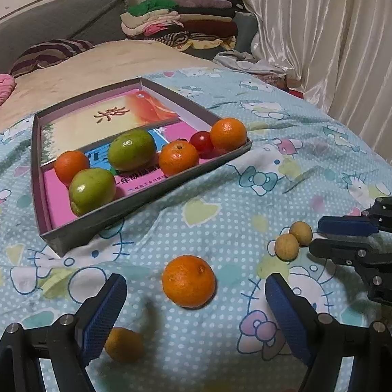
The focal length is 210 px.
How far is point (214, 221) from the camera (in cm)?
18.1
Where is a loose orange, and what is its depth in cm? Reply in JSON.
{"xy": [188, 281], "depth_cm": 13.3}
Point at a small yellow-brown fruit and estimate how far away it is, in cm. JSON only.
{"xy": [123, 344], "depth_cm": 10.9}
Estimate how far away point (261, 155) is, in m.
0.20
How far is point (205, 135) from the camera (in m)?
0.22
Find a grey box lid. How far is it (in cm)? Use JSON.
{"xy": [139, 196], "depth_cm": 16.2}
